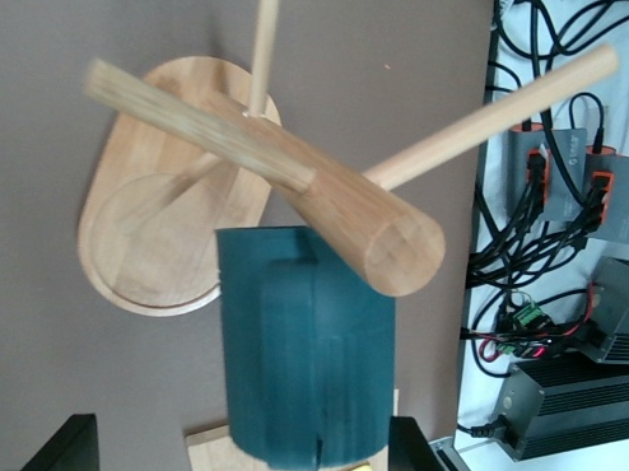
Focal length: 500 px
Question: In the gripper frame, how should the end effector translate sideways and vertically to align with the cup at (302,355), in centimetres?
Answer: right 2.0 and up 2.7

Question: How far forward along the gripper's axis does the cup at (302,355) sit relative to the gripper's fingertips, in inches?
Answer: 0.4

